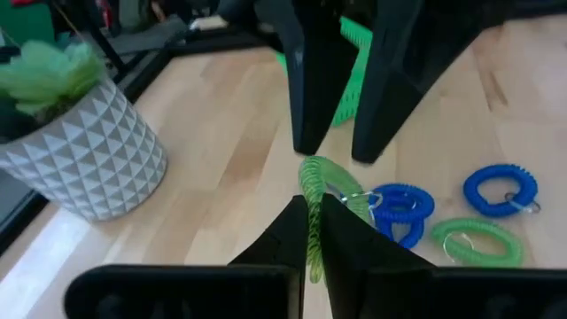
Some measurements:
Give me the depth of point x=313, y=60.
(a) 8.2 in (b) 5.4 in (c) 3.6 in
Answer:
(b) 5.4 in
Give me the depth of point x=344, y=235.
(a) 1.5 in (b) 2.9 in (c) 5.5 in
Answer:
(b) 2.9 in
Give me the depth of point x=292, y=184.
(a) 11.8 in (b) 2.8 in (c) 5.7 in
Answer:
(a) 11.8 in
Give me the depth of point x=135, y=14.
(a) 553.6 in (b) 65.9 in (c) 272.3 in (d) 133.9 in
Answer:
(d) 133.9 in
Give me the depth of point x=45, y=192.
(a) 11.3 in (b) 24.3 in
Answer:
(a) 11.3 in
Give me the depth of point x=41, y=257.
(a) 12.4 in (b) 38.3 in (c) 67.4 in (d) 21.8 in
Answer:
(a) 12.4 in
